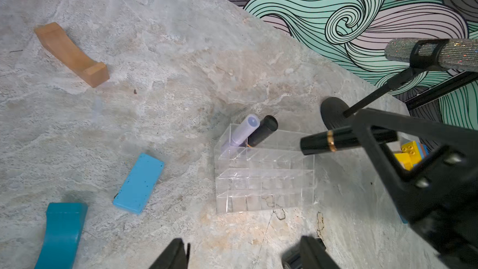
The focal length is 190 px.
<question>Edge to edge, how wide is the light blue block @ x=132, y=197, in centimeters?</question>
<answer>2.9</answer>
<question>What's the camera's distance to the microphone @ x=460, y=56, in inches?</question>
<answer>10.4</answer>
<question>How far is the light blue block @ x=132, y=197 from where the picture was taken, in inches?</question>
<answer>7.6</answer>
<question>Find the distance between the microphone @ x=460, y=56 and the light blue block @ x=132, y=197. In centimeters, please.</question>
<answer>46.4</answer>
